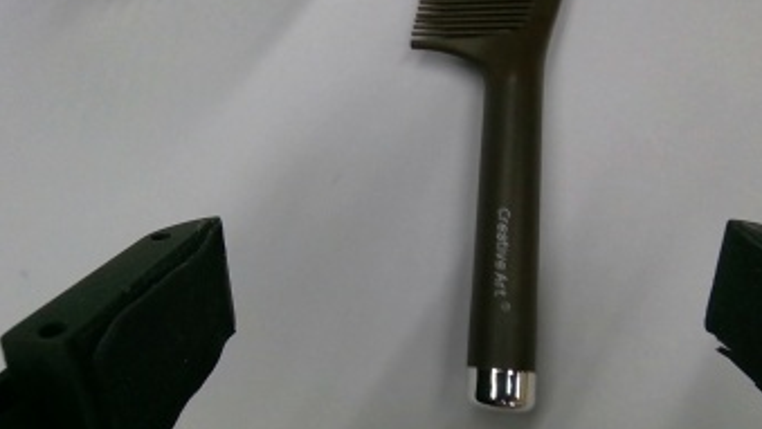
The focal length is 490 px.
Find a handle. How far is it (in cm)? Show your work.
Position in the image: (511, 162)
Opposite edges: (500, 407), (510, 70)
Apparent size = √((510 − 500)² + (407 − 70)²) = 337 px
Actual size ≈ 10.0 cm
Depth = focal length × actual size ÷ apparent size = 490 × 10.0 ÷ 337 = 14.5 cm
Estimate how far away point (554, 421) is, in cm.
14.2
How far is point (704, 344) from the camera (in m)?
0.145
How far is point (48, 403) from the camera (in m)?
0.056
